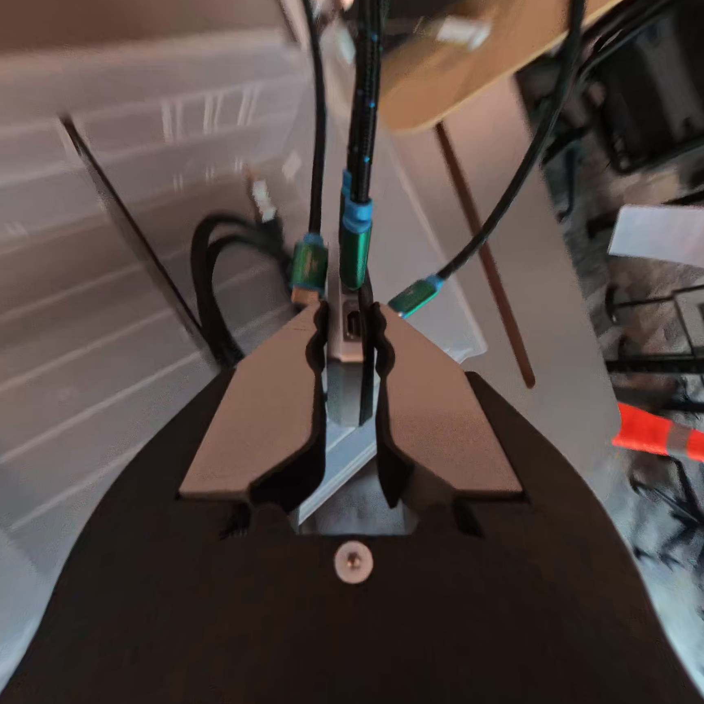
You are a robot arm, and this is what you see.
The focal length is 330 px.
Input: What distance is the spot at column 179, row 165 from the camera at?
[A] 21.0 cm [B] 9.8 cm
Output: [A] 21.0 cm
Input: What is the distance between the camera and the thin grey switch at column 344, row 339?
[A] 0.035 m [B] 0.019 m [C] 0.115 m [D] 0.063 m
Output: [C] 0.115 m
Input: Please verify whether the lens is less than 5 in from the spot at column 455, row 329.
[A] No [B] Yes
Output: [A] No
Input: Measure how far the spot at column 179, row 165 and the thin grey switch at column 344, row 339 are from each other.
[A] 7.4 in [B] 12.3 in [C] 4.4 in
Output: [A] 7.4 in
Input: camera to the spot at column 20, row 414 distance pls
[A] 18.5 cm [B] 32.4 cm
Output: [A] 18.5 cm
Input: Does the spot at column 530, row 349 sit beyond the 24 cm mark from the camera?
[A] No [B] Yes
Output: [B] Yes
